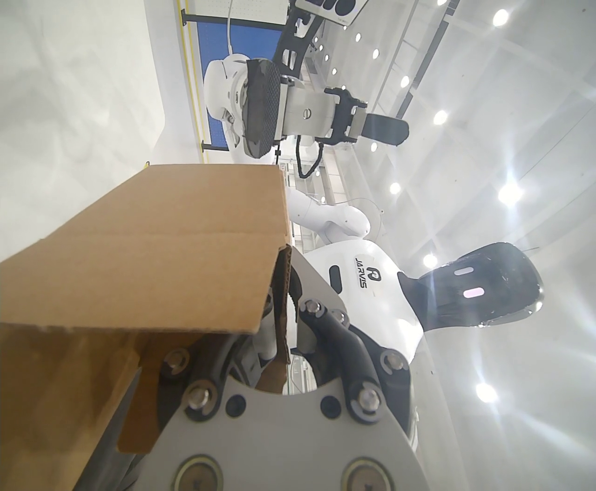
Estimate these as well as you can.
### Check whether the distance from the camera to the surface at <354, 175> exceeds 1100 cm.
nope

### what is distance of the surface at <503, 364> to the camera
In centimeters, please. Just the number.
300.7

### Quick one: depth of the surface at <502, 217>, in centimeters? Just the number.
344.1

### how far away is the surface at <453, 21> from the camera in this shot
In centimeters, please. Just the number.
374.5

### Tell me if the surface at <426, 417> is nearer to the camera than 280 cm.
nope

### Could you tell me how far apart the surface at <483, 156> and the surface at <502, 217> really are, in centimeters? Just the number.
113.5

